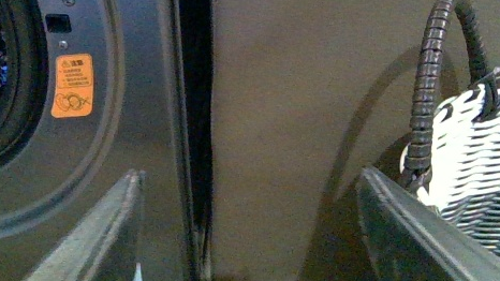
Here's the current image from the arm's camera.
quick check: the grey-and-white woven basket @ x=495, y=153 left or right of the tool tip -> Right.
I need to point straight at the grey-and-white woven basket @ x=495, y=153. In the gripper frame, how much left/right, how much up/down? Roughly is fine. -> 23 centimeters to the right / 15 centimeters down.
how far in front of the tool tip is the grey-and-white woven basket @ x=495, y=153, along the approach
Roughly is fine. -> Approximately 19 centimeters.
